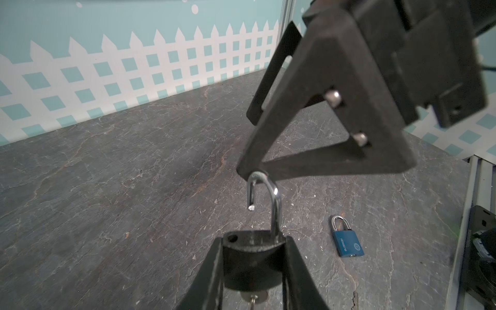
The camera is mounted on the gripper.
Q1. To push the silver shackle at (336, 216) off the farther of the photo's left and right edges, which side of it do I poke, right or left? Format: JSON
A1. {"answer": "right"}

Q2. If the black padlock at (254, 249) is towed to the left on screen, is it being pulled toward the silver shackle? Format: JSON
A2. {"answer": "no"}

Q3. Placing cropped thumbnails of the blue padlock at (347, 241) and the black padlock at (254, 249) side by side in their original left-to-right order, which would be at the right end, the blue padlock at (347, 241) or the black padlock at (254, 249)? Format: JSON
A3. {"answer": "the blue padlock"}

Q4. Would a camera move just long enough to touch the silver shackle be too short to touch the black padlock at (254, 249)? Format: JSON
A4. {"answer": "no"}

Q5. A laser rangefinder at the camera fires one pulse that strikes both the black padlock at (254, 249) and the silver shackle. Does the reflection off the black padlock at (254, 249) come back earlier? Format: JSON
A5. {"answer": "yes"}

